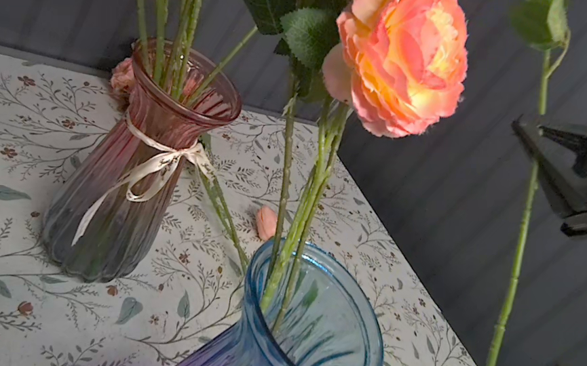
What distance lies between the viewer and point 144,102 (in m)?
0.36

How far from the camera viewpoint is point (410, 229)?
3.111 ft

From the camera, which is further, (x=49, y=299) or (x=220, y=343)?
(x=49, y=299)

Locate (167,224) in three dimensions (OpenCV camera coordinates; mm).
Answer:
(-151, 44, 571)

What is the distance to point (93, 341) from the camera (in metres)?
0.43

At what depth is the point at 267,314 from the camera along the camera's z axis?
30.0 centimetres

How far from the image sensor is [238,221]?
25.91 inches

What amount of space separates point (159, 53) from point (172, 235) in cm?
26.1

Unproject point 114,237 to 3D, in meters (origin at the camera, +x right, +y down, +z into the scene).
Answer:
(-0.161, 0.044, 0.429)

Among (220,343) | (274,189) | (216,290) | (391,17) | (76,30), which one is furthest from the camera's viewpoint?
(274,189)

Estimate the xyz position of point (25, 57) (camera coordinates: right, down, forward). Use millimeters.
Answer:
(-359, -161, 617)

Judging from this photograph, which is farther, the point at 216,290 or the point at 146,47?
the point at 216,290

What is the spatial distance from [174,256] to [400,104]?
0.40 metres

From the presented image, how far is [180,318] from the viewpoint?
0.50 meters

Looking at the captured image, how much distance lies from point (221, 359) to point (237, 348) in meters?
0.02

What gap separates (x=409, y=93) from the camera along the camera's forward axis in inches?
8.23

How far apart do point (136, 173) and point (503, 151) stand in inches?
26.56

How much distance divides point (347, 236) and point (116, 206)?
47.9 cm

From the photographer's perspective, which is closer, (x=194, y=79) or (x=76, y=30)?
(x=194, y=79)

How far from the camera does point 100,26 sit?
26.36 inches

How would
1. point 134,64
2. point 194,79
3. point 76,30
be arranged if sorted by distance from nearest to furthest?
1. point 134,64
2. point 194,79
3. point 76,30

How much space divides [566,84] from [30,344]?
817mm

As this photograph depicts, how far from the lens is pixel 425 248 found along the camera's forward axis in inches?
36.32
